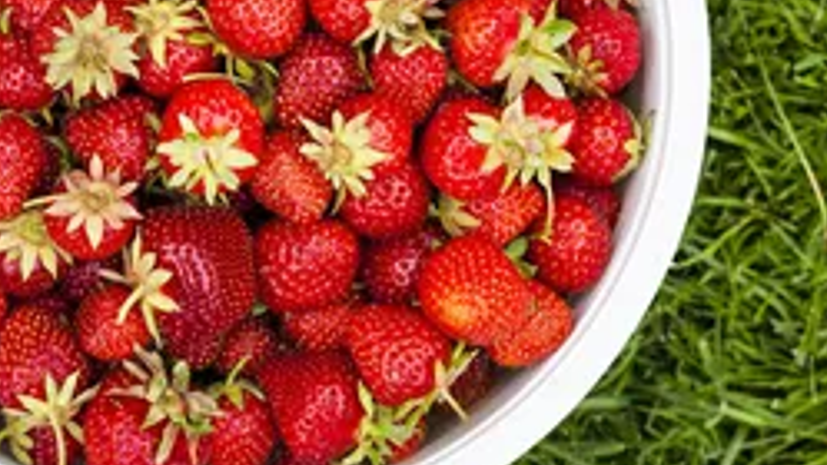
How far off is the strawberry seen at (x=200, y=277) from whoever took this picture? 696 mm
What's the as-the-crow-flies distance from the pile of strawberries seen at (x=210, y=74) to the spot at (x=682, y=400)? 212 mm
Please report the distance between the lens and the pile of strawberries. 710 mm
Given the spot at (x=383, y=310) and the spot at (x=682, y=400), return the one farther from the camera. the spot at (x=682, y=400)
depth from camera for the spot at (x=280, y=400) 716 mm
Quick one: depth of the spot at (x=327, y=48)? 709 mm
